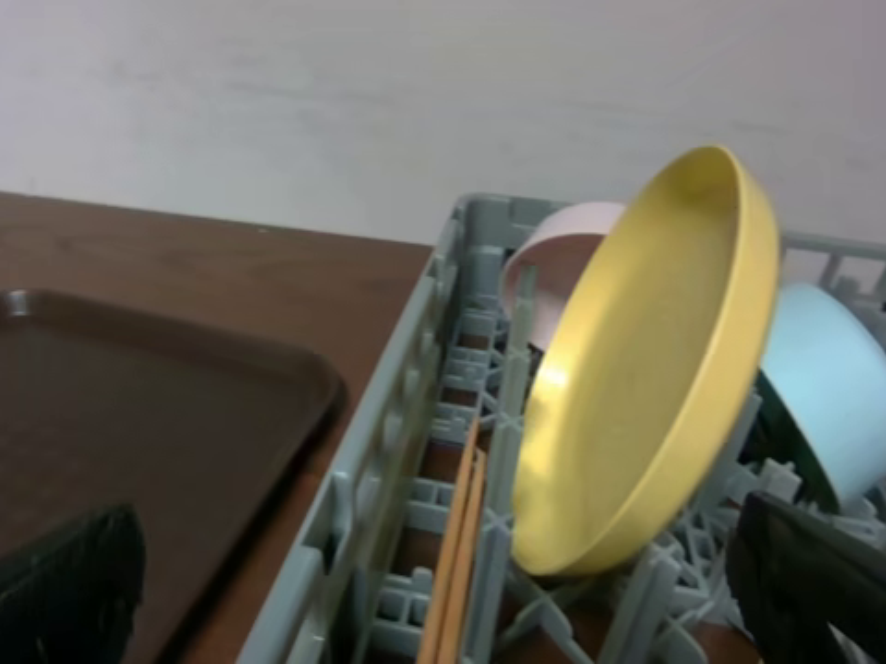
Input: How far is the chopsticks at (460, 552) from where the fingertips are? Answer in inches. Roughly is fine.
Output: That's about 8 inches.
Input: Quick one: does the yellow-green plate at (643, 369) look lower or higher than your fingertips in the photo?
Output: The yellow-green plate at (643, 369) is higher in the photo.
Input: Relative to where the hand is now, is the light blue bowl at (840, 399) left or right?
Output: Hmm, right.
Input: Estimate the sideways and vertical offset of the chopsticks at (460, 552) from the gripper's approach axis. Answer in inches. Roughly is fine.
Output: Go 1 inch right and 5 inches down.
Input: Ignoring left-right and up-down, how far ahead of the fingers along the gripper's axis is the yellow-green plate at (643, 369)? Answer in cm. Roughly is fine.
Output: Still 17 centimetres.
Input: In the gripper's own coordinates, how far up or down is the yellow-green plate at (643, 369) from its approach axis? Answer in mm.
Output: Move the gripper 58 millimetres down.
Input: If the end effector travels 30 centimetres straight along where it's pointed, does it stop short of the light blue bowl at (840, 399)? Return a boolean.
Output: False
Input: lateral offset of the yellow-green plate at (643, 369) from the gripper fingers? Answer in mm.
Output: Around 97 millimetres right.
